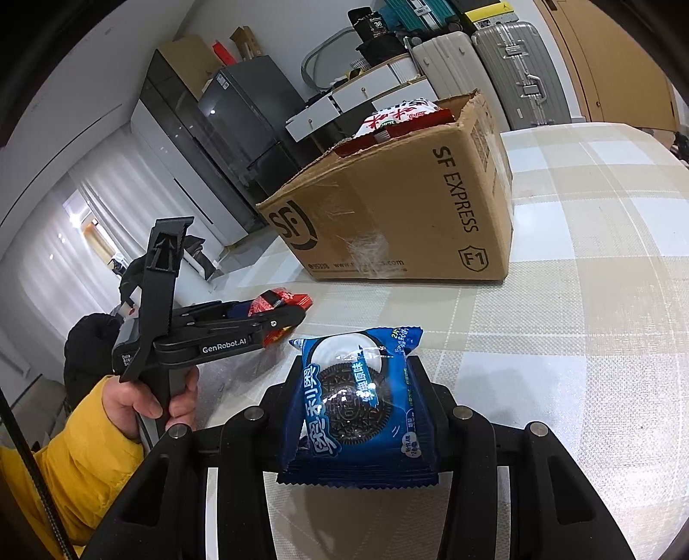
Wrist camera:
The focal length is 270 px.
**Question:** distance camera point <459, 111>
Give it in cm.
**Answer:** I'd say 18.9cm.

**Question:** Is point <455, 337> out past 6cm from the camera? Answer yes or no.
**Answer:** Yes

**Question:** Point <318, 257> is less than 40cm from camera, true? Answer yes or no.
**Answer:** Yes

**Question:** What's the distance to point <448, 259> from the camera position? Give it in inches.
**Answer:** 6.6in.

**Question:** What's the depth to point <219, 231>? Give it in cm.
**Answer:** Close to 279.9cm.

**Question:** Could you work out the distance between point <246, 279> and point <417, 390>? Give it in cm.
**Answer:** Roughly 43.7cm in a straight line.

